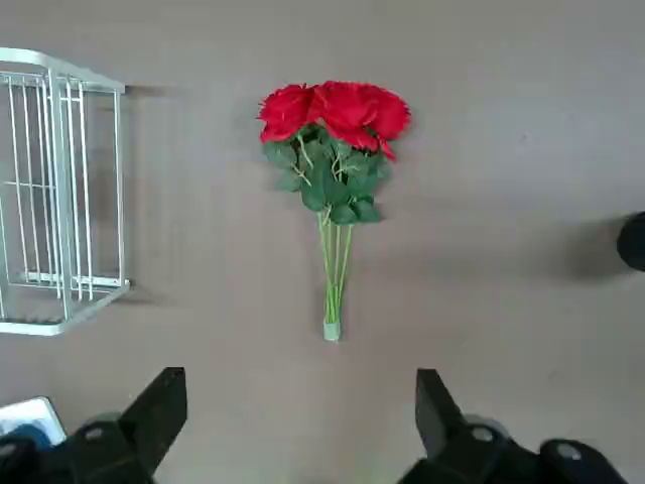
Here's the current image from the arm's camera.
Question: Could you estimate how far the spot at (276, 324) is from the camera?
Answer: 64.3 centimetres

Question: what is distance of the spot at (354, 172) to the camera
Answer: 55.5 centimetres

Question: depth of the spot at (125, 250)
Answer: 62.2 centimetres

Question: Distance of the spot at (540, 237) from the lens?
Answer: 60.7 centimetres

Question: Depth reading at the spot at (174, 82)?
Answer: 56.9 centimetres

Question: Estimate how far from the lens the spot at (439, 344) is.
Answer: 64.6 centimetres

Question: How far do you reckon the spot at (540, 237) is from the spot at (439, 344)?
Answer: 23.2 centimetres

